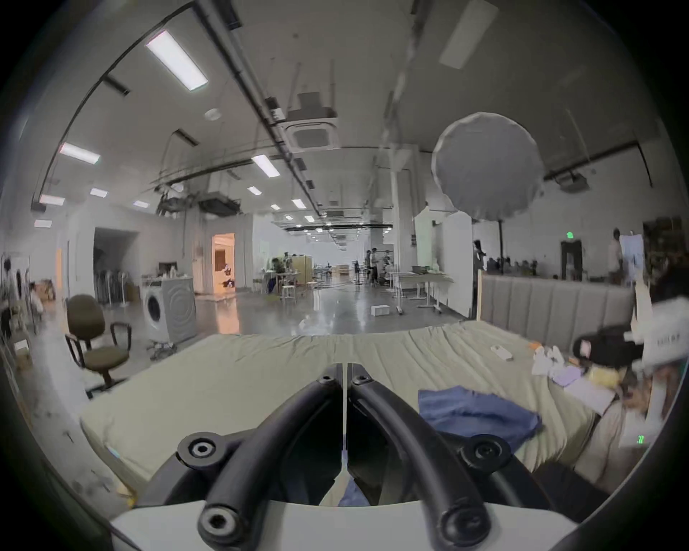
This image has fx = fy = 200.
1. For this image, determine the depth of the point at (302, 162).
663.4 cm
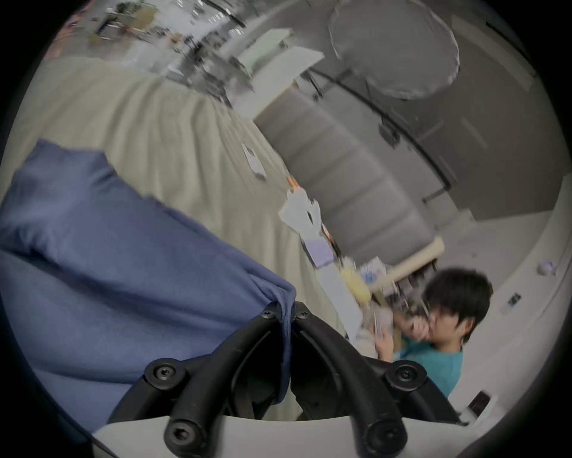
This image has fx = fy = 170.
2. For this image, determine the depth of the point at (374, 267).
49.0 cm
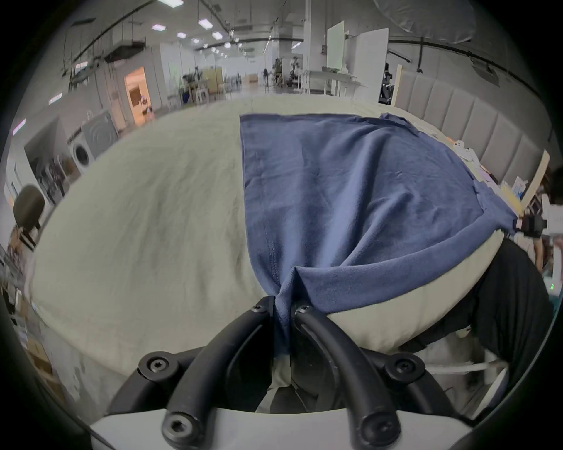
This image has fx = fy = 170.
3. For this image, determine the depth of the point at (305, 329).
7.2 cm
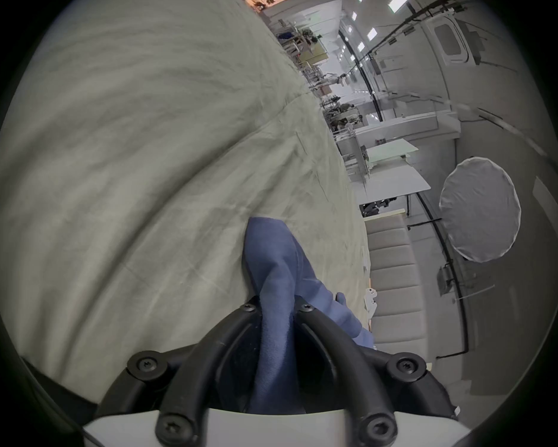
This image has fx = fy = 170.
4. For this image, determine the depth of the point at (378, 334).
69.9 cm
